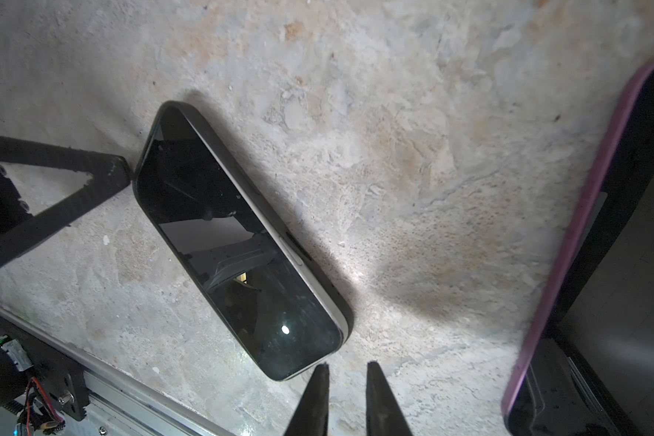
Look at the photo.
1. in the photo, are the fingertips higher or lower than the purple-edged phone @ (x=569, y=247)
lower
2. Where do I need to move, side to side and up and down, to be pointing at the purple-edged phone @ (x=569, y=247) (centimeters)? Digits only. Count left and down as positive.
[-8.5, -4.3]
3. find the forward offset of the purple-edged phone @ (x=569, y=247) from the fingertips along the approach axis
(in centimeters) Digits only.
1.8
